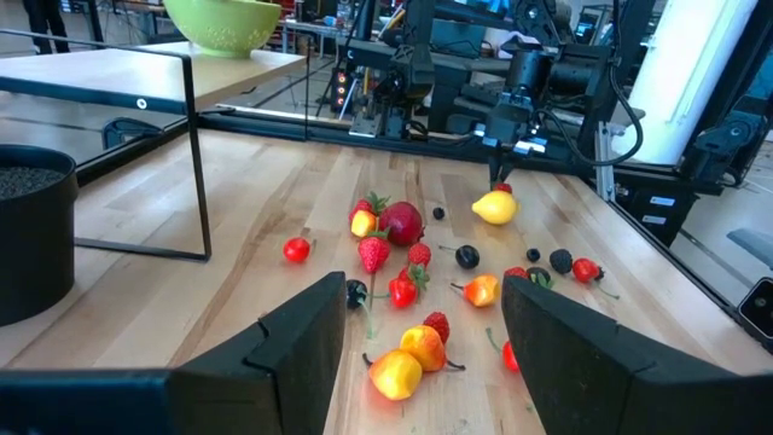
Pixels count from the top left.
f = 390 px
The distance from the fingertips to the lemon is 43.0 cm.
